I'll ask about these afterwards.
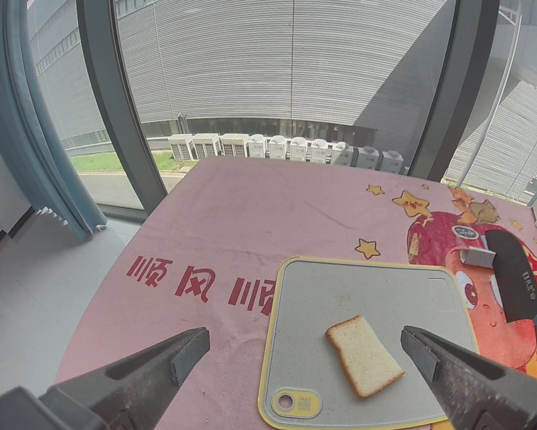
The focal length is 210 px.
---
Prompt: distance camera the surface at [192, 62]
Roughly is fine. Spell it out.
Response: seventy-four centimetres

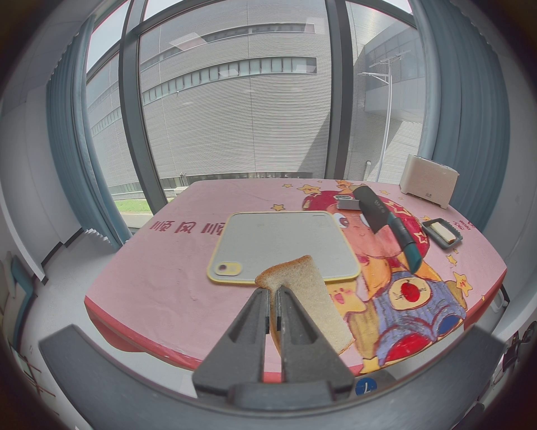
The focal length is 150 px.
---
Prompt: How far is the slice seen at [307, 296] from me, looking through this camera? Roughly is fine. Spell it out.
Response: eight centimetres

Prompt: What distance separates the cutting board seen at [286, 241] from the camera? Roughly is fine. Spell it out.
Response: twenty-eight centimetres

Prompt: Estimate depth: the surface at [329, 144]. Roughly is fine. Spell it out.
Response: eighty-five centimetres

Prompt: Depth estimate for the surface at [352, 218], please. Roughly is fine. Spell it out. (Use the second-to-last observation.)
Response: thirty-three centimetres

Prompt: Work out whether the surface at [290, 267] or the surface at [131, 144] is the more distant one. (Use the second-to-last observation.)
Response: the surface at [131, 144]

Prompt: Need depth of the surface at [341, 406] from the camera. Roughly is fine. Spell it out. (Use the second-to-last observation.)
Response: fourteen centimetres

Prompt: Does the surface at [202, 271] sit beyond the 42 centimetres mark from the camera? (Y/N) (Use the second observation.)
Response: N

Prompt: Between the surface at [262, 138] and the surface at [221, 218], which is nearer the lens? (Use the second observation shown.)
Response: the surface at [221, 218]

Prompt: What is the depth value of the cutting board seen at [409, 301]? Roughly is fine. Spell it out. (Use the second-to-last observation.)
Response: twenty-one centimetres

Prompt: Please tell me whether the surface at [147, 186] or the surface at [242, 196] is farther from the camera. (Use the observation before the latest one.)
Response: the surface at [147, 186]

